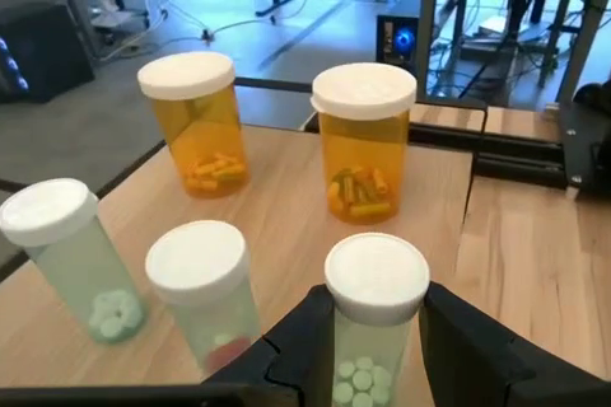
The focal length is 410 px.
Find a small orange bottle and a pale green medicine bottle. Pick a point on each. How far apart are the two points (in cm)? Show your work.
Small orange bottle: pixel (186, 80), depth ≈ 19.1 cm
Pale green medicine bottle: pixel (376, 266), depth ≈ 10.2 cm
Difference across the image ≈ 11.2 cm
Depth difference = 19.1 − 10.2 = 8.9 cm
Straight-line distance = √(difference across the image² + depth difference²) = √(11.2² + 8.9²) = 14.3 cm
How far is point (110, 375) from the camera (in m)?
0.150
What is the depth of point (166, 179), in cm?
24.2
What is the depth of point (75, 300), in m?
0.148
